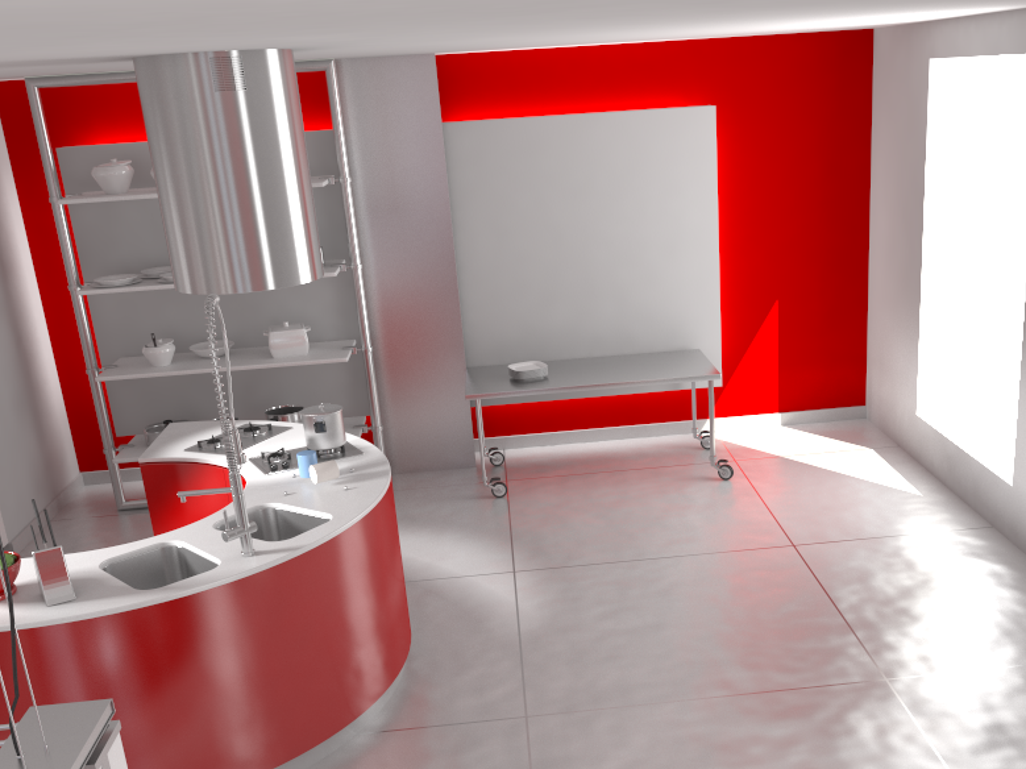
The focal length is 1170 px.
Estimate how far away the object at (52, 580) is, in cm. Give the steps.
Opposite edges: (46, 549), (61, 603)
True size ≈ 18.8 cm
Size in pixels = √((61 - 46)² + (603 - 549)²) = 56 px
Depth = focal length × true size / size in pixels = 1170 × 18.8 / 56 = 392.8 cm
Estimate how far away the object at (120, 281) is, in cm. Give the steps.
Opposite edges: (94, 282), (140, 279)
True size ≈ 27.2 cm
Size in pixels = √((140 - 94)² + (282 - 279)²) = 46 px
Depth = focal length × true size / size in pixels = 1170 × 27.2 / 46 = 691.8 cm
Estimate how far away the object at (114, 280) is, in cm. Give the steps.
Opposite edges: (94, 281), (140, 279)
True size ≈ 27.0 cm
Size in pixels = √((140 - 94)² + (281 - 279)²) = 46 px
Depth = focal length × true size / size in pixels = 1170 × 27.0 / 46 = 686.7 cm
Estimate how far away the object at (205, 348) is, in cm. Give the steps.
Opposite edges: (190, 346), (219, 346)
True size ≈ 18.4 cm
Size in pixels = 219 - 190 = 29 px
Depth = focal length × true size / size in pixels = 1170 × 18.4 / 29 = 742.3 cm
